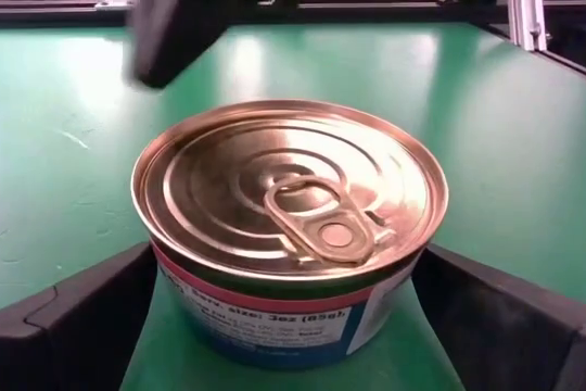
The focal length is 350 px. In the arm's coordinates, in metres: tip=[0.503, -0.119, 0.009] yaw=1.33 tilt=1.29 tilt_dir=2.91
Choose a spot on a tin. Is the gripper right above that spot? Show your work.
Tin: pixel (290, 193)
Going straight down, the gripper lands at: (287, 260)
Gap right in the image ≈ -0.001 m
Gap up in the image ≈ -0.005 m (as if seen from straight overhead; perspective puts the point's pixel above the landing spot)
Image right, in the arm's axes = (cos(yaw), sin(yaw)) = (cos(1.33), sin(1.33)) = (0.238, 0.971)
Image up, in the arm's axes = (-sin(yaw), cos(yaw)) = (-0.971, 0.238)
Move = gap right × image right + gap up × image up = -0.001 × (0.238, 0.971) + (-0.005) × (-0.971, 0.238) = (0.005, -0.002) m
Goal = tip + move = (0.503, -0.119) + (0.005, -0.002) = (0.508, -0.121) m
Length of the move = √(0.005² + (-0.002)²) = 0.005 m
Lined up (within 0.02 m)? 0.005 < 0.02, so yes
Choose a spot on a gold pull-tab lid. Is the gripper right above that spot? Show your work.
Gold pull-tab lid: pixel (331, 234)
Going straight down, the gripper lands at: (287, 260)
Gap right in the image ≈ 0.007 m
Gap up in the image ≈ -0.020 m (as if seen from straight overhead; perspective puts the point's pixel above the landing spot)
Image right, in the arm's axes = (cos(yaw), sin(yaw)) = (cos(1.33), sin(1.33)) = (0.238, 0.971)
Image up, in the arm's axes = (-sin(yaw), cos(yaw)) = (-0.971, 0.238)
Move = gap right × image right + gap up × image up = 0.007 × (0.238, 0.971) + (-0.020) × (-0.971, 0.238) = (0.021, 0.002) m
Goal = tip + move = (0.503, -0.119) + (0.021, 0.002) = (0.524, -0.117) m
Length of the move = √(0.021² + 0.002²) = 0.021 m
Lined up (within 0.02 m)? 0.021 ≥ 0.02, so no
